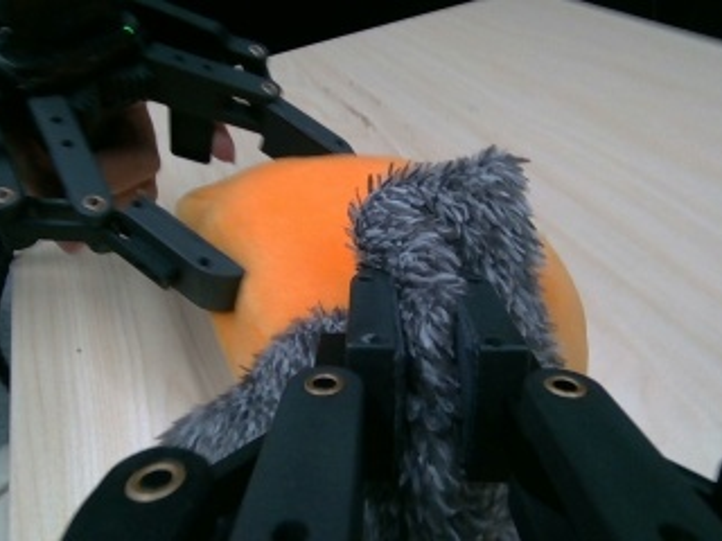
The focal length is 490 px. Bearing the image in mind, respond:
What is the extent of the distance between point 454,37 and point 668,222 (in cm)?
32.8

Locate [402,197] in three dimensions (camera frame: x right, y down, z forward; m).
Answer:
(0.010, -0.017, 0.112)

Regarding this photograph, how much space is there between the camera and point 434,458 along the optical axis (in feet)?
0.260

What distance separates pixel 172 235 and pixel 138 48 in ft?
0.270

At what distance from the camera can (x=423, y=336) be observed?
86 mm

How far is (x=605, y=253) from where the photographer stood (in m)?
0.260

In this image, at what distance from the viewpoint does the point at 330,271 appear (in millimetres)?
120

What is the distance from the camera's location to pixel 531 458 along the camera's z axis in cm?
6.6

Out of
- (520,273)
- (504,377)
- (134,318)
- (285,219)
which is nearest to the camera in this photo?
(504,377)

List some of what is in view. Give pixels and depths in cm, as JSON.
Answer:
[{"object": "ball", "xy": [285, 226], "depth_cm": 13.3}, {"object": "fur", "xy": [443, 213], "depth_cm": 10.7}]

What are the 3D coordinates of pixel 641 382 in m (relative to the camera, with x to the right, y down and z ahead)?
(0.118, 0.047, 0.203)

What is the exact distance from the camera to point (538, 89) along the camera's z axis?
40.7 centimetres

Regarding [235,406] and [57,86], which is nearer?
[235,406]

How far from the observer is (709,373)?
0.667 ft

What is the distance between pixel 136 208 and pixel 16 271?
0.207 meters

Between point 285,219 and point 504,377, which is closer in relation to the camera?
point 504,377

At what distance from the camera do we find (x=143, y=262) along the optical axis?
0.470 ft

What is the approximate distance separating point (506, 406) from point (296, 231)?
0.076 m
